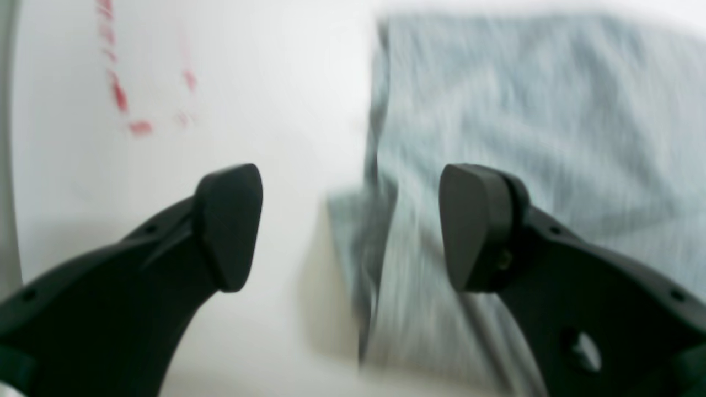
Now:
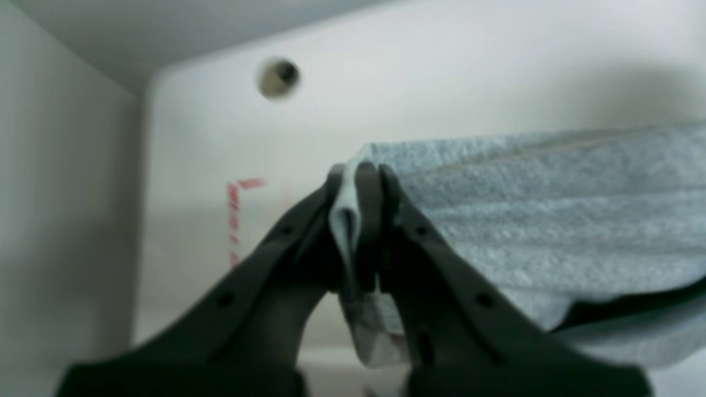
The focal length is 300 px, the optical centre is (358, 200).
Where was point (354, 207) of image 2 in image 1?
moved
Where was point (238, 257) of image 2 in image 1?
[125, 93]
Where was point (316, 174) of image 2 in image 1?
out of view
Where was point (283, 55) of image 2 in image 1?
out of view
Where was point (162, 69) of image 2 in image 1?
out of view
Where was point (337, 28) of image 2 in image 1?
out of view
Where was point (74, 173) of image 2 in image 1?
out of view
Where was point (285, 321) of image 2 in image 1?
on the gripper
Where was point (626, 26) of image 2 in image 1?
out of view
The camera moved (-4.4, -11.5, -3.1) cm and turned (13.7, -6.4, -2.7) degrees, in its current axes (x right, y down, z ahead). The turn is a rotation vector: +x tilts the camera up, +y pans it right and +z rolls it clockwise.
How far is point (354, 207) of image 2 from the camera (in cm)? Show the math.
In image 1: it moved, so can't triangulate
Depth ≈ 9.4 cm
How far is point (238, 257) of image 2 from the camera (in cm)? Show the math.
In image 1: (125, 93)
Lens distortion: small
With the camera's turn undone = (125, 93) rotated by (-13.7, 6.4, 2.7) degrees = (188, 165)
Parallax in y = 165 - 257 = -92 px
Pixels from centre = 165 - 200 = -35 px
Depth = (focal length * move down - pixels from centre * move ahead) / parallax = (300 * (-11.5) - (-35) * (-3.1)) / (-92) = (-3450 - 108.5) / (-92) = -3558.5 / (-92) = 38.7 cm
